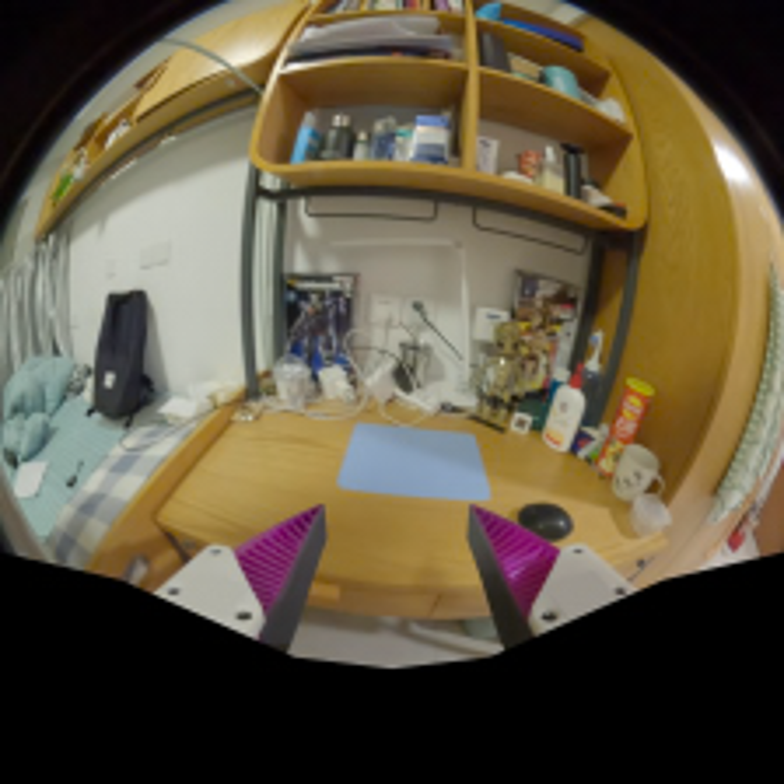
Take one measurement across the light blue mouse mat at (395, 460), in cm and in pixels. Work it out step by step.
Real size ≈ 27.5 cm
Edge pixels: (343, 455), (486, 469)
Size in pixels = √((486 − 343)² + (469 − 455)²) = 144 px
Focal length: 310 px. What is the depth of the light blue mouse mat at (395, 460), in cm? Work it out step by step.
Distance from the camera = focal length × real size / size in pixels = 310 × 27.5 / 144 = 59.2 cm
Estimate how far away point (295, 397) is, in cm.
71.7
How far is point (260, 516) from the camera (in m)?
0.416
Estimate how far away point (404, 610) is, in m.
0.383
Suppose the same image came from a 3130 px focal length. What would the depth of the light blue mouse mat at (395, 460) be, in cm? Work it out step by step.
Distance from the camera = focal length × real size / size in pixels = 3130 × 27.5 / 144 = 597.7 cm
